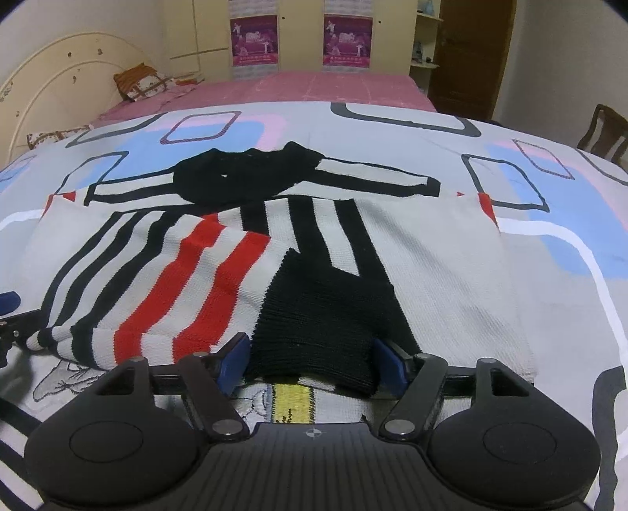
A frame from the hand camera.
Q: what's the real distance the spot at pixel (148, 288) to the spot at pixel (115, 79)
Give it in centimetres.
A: about 208.8 centimetres
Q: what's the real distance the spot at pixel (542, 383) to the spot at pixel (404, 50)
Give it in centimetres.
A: about 271.5 centimetres
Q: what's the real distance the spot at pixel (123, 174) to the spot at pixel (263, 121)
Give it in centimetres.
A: about 22.1 centimetres
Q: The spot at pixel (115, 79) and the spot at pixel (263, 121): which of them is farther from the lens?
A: the spot at pixel (115, 79)
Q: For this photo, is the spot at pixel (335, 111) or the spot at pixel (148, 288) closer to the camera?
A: the spot at pixel (148, 288)
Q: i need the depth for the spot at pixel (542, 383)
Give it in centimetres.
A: about 14.8 centimetres
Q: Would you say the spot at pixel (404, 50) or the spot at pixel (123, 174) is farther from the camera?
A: the spot at pixel (404, 50)
